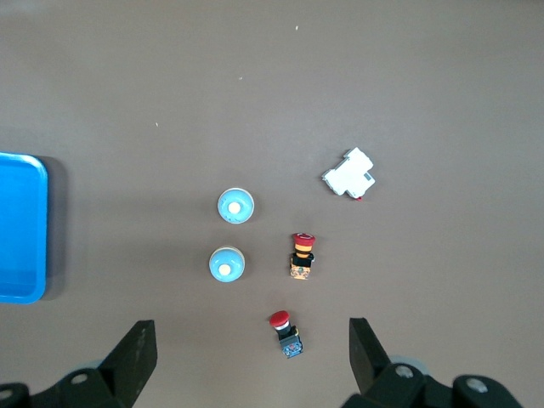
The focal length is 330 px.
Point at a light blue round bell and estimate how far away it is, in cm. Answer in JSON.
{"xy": [227, 263], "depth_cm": 56.4}
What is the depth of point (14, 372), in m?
0.623
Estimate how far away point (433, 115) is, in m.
0.576
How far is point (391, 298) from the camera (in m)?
0.613
